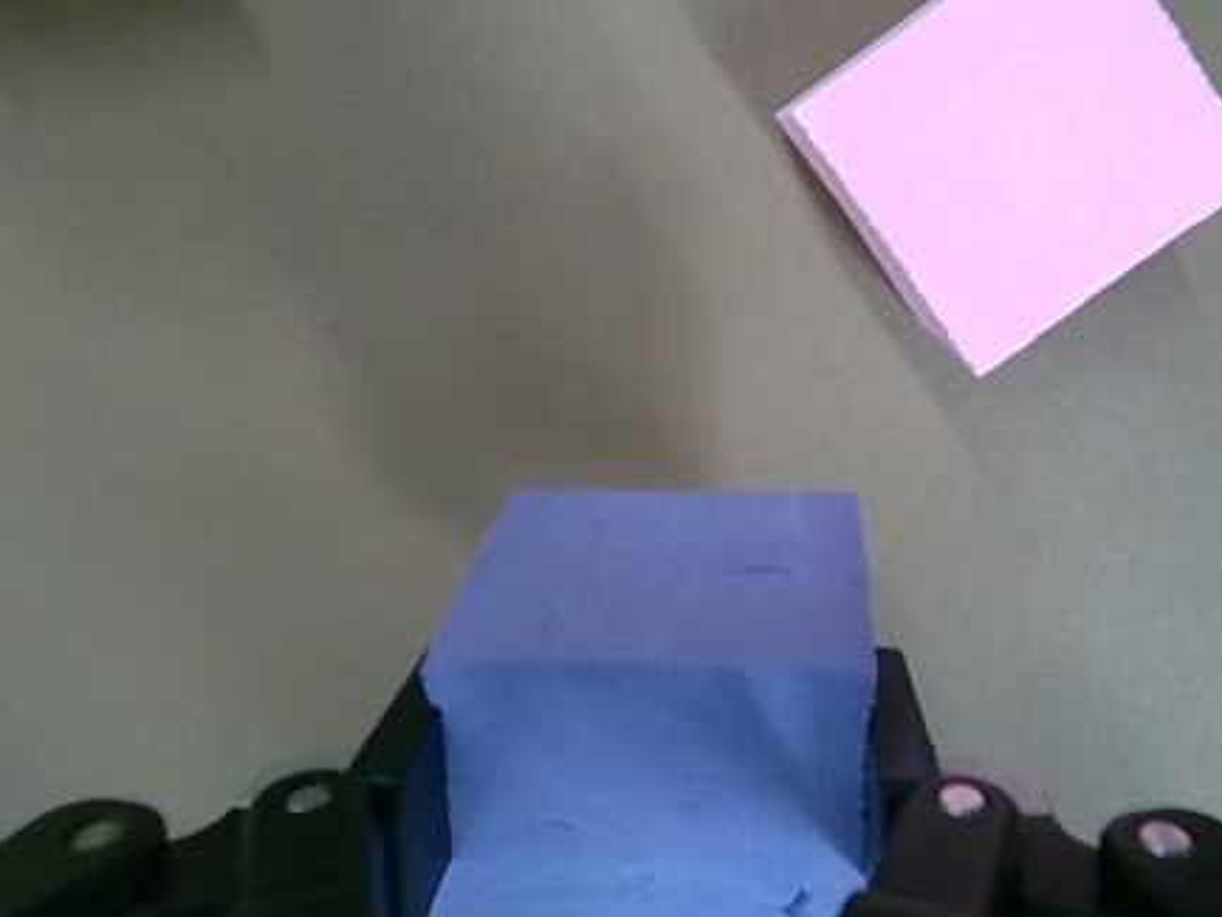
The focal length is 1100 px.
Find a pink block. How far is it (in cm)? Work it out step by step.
Pixel: (1034, 134)
Endpoints: (931, 1), (1124, 273)
Span in pixels = √((1124 − 931)² + (273 − 1)²) = 334 px
Actual span ≈ 5.9 cm
Depth = focal length × actual span / span in pixels = 1100 × 5.9 / 334 = 19.4 cm
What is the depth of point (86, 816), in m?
0.11
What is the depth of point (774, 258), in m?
0.26
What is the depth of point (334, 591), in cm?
26.9
